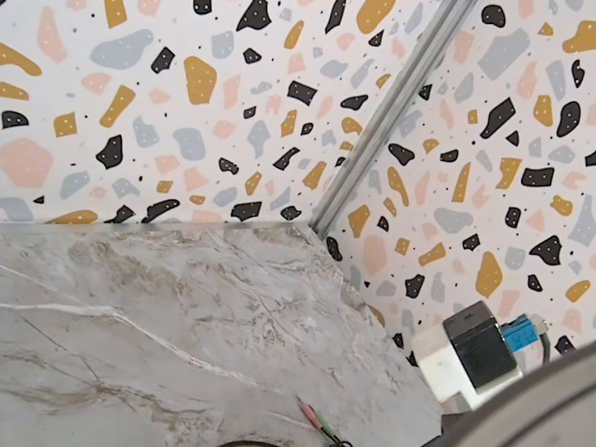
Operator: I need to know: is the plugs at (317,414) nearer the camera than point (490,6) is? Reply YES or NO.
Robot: YES
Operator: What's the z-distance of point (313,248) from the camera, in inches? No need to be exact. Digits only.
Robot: 36
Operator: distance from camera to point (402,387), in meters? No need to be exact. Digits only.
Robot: 0.77
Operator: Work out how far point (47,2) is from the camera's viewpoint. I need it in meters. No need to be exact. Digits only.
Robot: 0.55
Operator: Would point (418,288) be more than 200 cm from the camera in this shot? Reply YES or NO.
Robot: NO
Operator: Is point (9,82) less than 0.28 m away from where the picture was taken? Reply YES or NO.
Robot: NO
